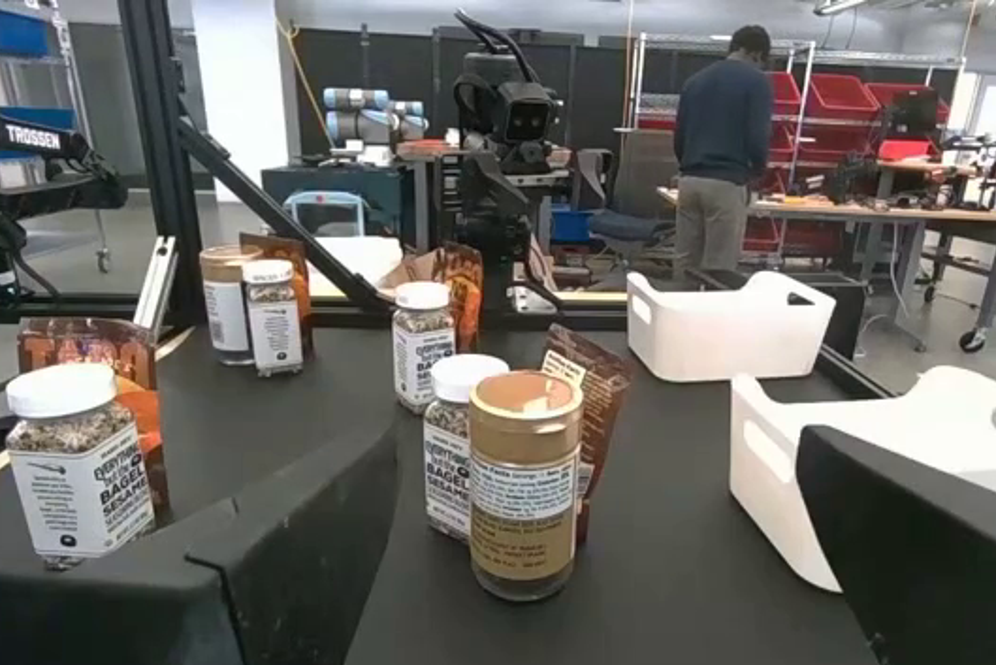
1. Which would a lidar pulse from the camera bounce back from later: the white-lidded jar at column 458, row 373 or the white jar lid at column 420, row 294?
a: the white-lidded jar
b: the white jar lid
b
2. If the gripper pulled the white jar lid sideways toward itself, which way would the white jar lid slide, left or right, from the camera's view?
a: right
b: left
a
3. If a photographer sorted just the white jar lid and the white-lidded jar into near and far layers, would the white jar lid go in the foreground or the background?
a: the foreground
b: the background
b
